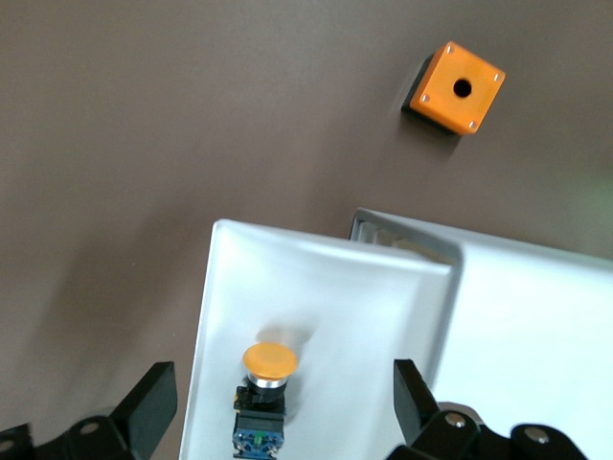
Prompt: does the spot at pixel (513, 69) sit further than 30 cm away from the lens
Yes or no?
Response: Yes.

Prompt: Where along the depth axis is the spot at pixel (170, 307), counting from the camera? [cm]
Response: Depth: 49.1 cm.

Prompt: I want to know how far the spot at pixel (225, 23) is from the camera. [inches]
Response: It's 17.0 in away.

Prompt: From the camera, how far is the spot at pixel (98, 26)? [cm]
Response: About 42.2 cm.

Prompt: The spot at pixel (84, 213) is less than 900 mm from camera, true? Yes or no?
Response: Yes.

